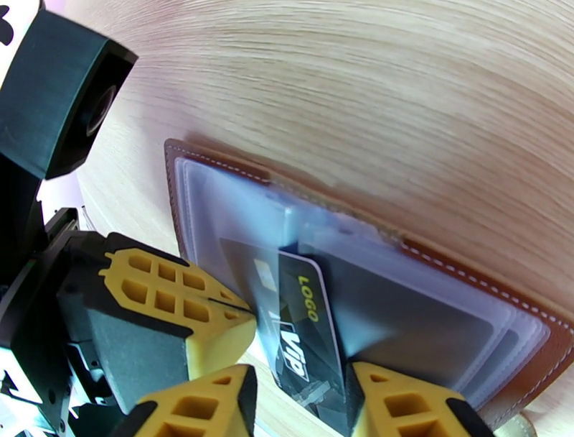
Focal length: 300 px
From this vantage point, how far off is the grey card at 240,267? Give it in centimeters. 11.4 cm
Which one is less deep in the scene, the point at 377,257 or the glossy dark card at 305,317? the point at 377,257
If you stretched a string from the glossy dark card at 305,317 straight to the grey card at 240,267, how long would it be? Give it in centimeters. 3.4 cm
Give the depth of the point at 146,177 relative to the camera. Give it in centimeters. 16.0 cm
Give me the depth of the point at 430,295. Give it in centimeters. 6.6 cm
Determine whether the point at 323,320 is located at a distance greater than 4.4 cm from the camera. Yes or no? yes
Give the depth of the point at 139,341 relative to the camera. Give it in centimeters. 8.0 cm
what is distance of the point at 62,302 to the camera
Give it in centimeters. 7.0 cm
